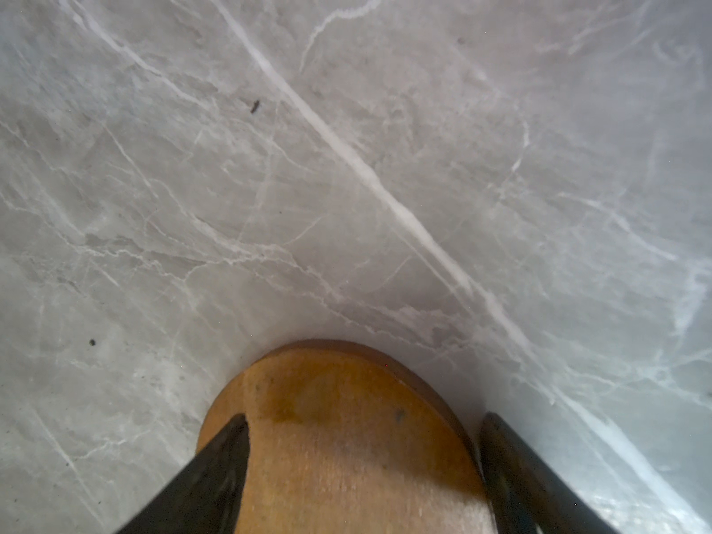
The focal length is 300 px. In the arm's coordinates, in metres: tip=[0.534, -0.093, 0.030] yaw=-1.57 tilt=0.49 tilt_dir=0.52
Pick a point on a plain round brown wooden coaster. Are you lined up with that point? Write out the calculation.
Plain round brown wooden coaster: pixel (341, 472)
Spot straight below the gripper: (362, 435)
Offset right in the picture: about -0.006 m
Offset up in the picture: about -0.010 m
Picture right, in the arm's axes = (cos(yaw), sin(yaw)) = (cos(-1.57), sin(-1.57)) = (0.001, -1.000)
Picture up, in the arm's axes = (-sin(yaw), cos(yaw)) = (1.000, 0.001)
Move = offset right * picture right + offset up * picture up = -0.006 * (0.001, -1.000) + (-0.010) * (1.000, 0.001) = (-0.010, 0.006) m
Target = tip + move = (0.534, -0.093) + (-0.010, 0.006) = (0.524, -0.087) m
Length of the move = sqrt((-0.010)^2 + 0.006^2) = 0.012 m
Lined up (within 0.02 m)? 0.012 < 0.02, so yes
